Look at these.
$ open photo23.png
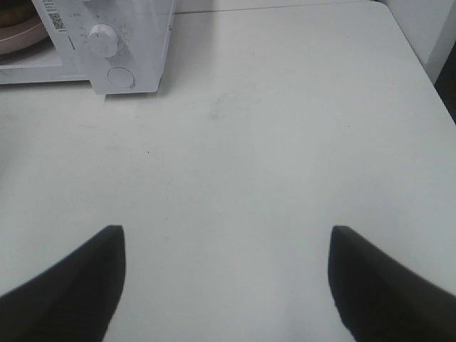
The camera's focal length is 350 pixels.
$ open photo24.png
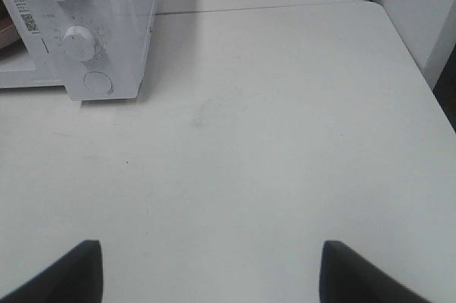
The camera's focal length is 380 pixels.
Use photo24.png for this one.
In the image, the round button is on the left.
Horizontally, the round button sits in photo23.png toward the left.
